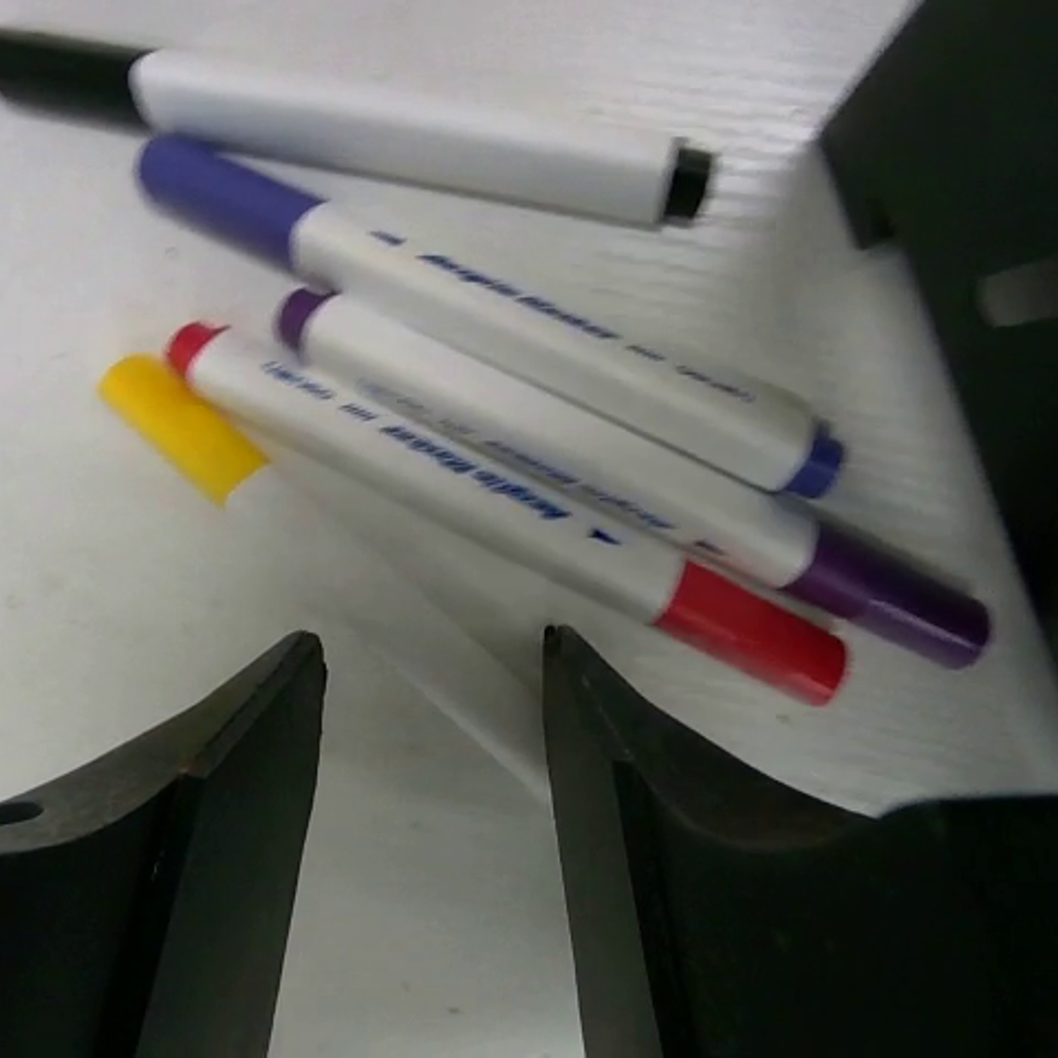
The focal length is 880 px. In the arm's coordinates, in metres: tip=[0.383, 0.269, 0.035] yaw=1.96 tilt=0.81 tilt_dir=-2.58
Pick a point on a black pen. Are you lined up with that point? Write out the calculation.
Black pen: pixel (349, 128)
Spot straight below the gripper: (436, 643)
Offset right in the picture ≈ -0.010 m
Offset up in the picture ≈ 0.083 m
Picture right, in the arm's axes = (cos(yaw), sin(yaw)) = (cos(1.96), sin(1.96)) = (-0.379, 0.925)
Picture up, in the arm's axes = (-sin(yaw), cos(yaw)) = (-0.925, -0.379)
Move = offset right × picture right + offset up × picture up = -0.010 × (-0.379, 0.925) + 0.083 × (-0.925, -0.379) = (-0.073, -0.041) m
Target = tip + move = (0.383, 0.269) + (-0.073, -0.041) = (0.310, 0.228) m
Length of the move = √((-0.073)² + (-0.041)²) = 0.084 m
Lined up (within 0.02 m)? 0.084 ≥ 0.02, so no
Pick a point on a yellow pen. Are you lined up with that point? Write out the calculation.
Yellow pen: pixel (184, 433)
Spot straight below the gripper: (436, 643)
Offset right in the picture ≈ -0.042 m
Offset up in the picture ≈ 0.037 m
Picture right, in the arm's axes = (cos(yaw), sin(yaw)) = (cos(1.96), sin(1.96)) = (-0.379, 0.925)
Picture up, in the arm's axes = (-sin(yaw), cos(yaw)) = (-0.925, -0.379)
Move = offset right × picture right + offset up × picture up = -0.042 × (-0.379, 0.925) + 0.037 × (-0.925, -0.379) = (-0.018, -0.053) m
Target = tip + move = (0.383, 0.269) + (-0.018, -0.053) = (0.365, 0.216) m
Length of the move = √((-0.018)² + (-0.053)²) = 0.056 m
Lined up (within 0.02 m)? 0.056 ≥ 0.02, so no
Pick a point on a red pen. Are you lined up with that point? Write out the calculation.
Red pen: pixel (505, 508)
Spot straight below the gripper: (436, 643)
Offset right in the picture ≈ 0.013 m
Offset up in the picture ≈ 0.024 m
Picture right, in the arm's axes = (cos(yaw), sin(yaw)) = (cos(1.96), sin(1.96)) = (-0.379, 0.925)
Picture up, in the arm's axes = (-sin(yaw), cos(yaw)) = (-0.925, -0.379)
Move = offset right × picture right + offset up × picture up = 0.013 × (-0.379, 0.925) + 0.024 × (-0.925, -0.379) = (-0.027, 0.003) m
Target = tip + move = (0.383, 0.269) + (-0.027, 0.003) = (0.356, 0.272) m
Length of the move = √((-0.027)² + 0.003²) = 0.027 m
Lined up (within 0.02 m)? 0.027 ≥ 0.02, so no
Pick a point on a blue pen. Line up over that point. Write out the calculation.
Blue pen: pixel (481, 316)
Spot straight below the gripper: (436, 643)
Offset right in the picture ≈ 0.011 m
Offset up in the picture ≈ 0.053 m
Picture right, in the arm's axes = (cos(yaw), sin(yaw)) = (cos(1.96), sin(1.96)) = (-0.379, 0.925)
Picture up, in the arm's axes = (-sin(yaw), cos(yaw)) = (-0.925, -0.379)
Move = offset right × picture right + offset up × picture up = 0.011 × (-0.379, 0.925) + 0.053 × (-0.925, -0.379) = (-0.053, -0.010) m
Target = tip + move = (0.383, 0.269) + (-0.053, -0.010) = (0.330, 0.259) m
Length of the move = √((-0.053)² + (-0.010)²) = 0.054 m
Lined up before moving (within 0.02 m)? 0.054 ≥ 0.02, so no
